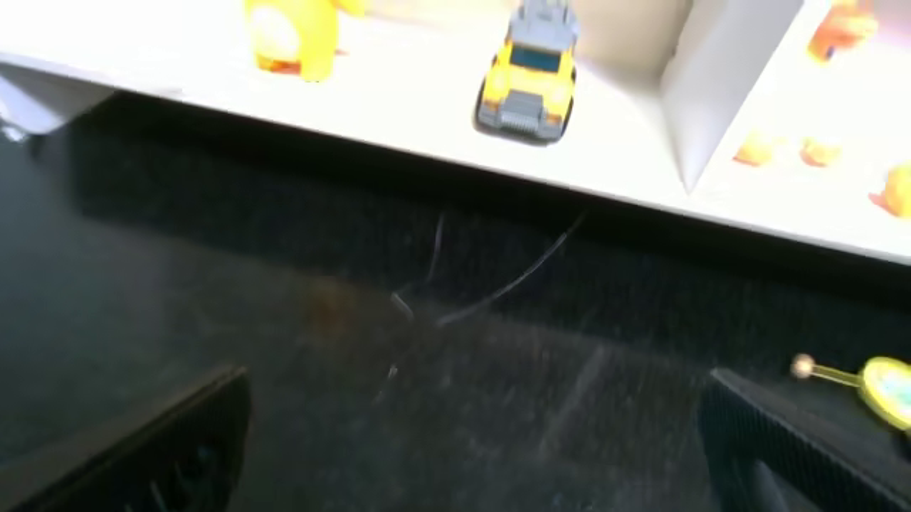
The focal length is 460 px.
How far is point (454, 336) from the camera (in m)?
0.314
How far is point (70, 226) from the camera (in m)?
0.347
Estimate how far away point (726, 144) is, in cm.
27.1
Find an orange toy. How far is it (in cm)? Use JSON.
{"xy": [292, 23], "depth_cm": 31.4}
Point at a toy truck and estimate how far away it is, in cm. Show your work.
Position in the image: (530, 83)
Endpoints: (494, 57), (576, 75)
Size in pixels = sqrt((576 - 494)^2 + (75 - 57)^2) = 84 px
Physical size: about 5.5 cm
Distance from the camera = focal length * physical size / size in pixels = 460 * 5.5 / 84 = 30.1 cm
